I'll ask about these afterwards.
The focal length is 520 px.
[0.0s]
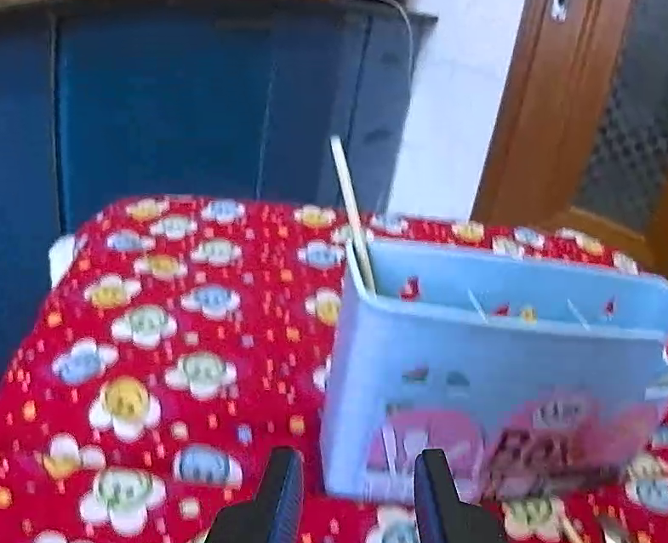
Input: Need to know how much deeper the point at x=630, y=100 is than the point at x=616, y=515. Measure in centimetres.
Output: About 105.2 cm
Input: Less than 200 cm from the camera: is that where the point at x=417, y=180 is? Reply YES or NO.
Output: YES
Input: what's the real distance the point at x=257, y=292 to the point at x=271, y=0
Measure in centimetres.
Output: About 70.0 cm
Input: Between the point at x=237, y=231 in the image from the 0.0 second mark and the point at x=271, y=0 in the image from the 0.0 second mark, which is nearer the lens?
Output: The point at x=237, y=231 in the image from the 0.0 second mark
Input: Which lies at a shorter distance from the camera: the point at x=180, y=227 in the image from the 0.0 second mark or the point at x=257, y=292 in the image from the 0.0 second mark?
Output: The point at x=257, y=292 in the image from the 0.0 second mark
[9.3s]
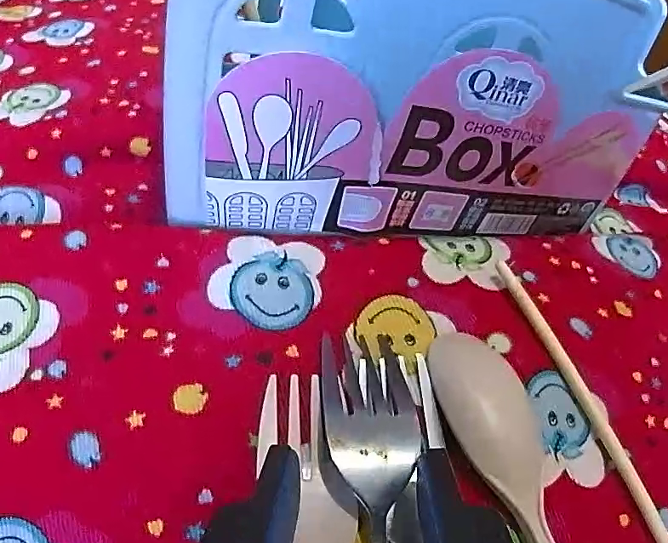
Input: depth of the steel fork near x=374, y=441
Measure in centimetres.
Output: About 12.3 cm
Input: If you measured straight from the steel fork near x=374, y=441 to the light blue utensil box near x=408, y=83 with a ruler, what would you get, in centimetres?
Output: About 9.9 cm
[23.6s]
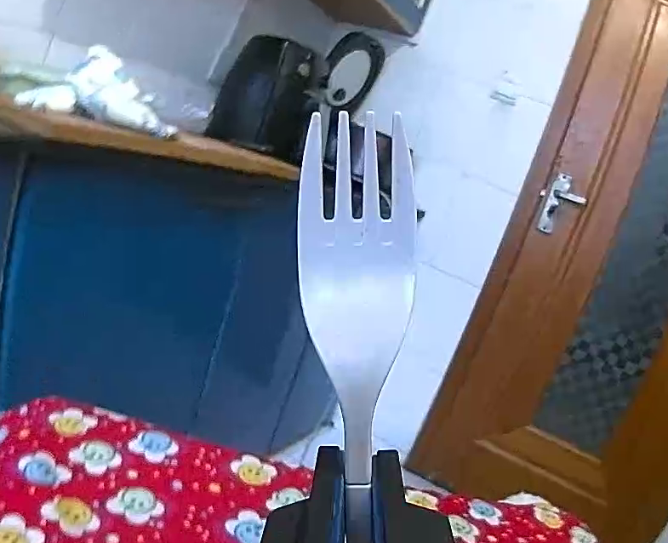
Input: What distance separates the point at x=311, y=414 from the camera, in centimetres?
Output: About 156.9 cm
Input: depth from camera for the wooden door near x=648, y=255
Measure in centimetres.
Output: About 129.2 cm
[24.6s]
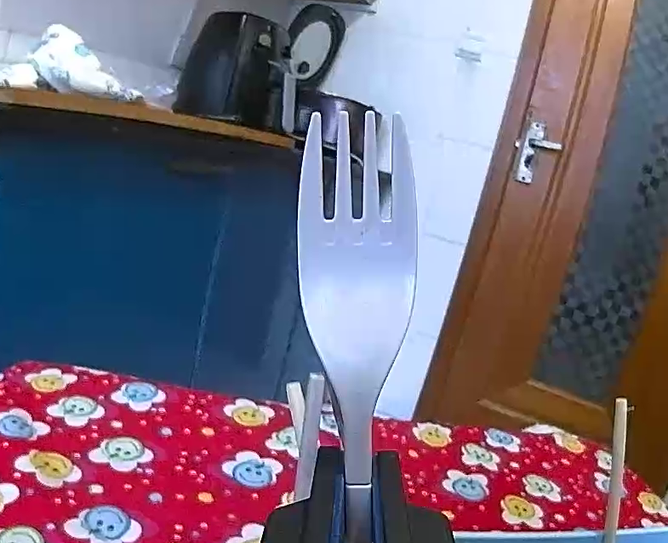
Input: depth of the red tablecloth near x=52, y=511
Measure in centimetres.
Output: About 23.0 cm
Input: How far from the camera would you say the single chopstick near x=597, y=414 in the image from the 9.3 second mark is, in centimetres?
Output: About 14.8 cm
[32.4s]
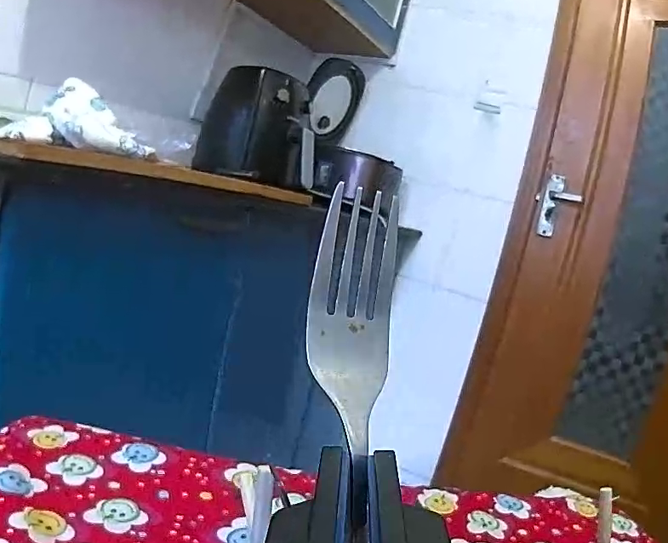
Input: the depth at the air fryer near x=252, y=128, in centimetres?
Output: About 115.3 cm
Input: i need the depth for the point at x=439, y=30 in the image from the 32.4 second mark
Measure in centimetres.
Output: About 155.3 cm
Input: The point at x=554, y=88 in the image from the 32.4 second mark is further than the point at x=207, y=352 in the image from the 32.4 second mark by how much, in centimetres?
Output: About 47.9 cm
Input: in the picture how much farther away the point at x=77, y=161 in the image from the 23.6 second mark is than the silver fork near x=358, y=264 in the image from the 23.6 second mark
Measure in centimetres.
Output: About 45.1 cm
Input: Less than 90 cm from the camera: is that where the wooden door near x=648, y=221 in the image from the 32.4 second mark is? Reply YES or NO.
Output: NO
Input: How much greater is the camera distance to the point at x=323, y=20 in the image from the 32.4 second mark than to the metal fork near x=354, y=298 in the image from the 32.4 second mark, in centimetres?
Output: About 123.6 cm
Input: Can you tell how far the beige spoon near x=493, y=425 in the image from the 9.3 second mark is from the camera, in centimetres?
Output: About 13.6 cm
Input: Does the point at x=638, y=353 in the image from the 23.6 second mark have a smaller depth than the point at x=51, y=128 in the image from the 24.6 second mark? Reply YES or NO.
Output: NO
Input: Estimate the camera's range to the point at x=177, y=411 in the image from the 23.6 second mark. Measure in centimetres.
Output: About 94.8 cm
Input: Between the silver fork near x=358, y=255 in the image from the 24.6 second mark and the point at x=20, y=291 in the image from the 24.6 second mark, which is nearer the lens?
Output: The silver fork near x=358, y=255 in the image from the 24.6 second mark
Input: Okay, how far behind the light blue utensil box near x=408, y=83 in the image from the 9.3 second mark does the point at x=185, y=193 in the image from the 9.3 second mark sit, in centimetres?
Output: About 2.6 cm
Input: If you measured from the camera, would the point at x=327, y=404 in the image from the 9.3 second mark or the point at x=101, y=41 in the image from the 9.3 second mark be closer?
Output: The point at x=327, y=404 in the image from the 9.3 second mark
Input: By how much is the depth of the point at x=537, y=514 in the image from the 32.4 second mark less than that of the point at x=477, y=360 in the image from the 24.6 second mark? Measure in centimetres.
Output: 109.7 cm
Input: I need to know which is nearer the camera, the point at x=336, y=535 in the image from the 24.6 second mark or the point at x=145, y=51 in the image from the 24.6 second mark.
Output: The point at x=336, y=535 in the image from the 24.6 second mark
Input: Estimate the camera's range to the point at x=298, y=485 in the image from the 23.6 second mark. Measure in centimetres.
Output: About 42.3 cm
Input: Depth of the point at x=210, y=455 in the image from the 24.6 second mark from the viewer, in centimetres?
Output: About 32.9 cm
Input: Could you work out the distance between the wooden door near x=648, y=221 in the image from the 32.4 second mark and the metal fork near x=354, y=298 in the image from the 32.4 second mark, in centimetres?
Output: About 141.7 cm
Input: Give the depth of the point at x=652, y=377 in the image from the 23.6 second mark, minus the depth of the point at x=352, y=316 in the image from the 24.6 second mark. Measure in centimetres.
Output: 118.0 cm
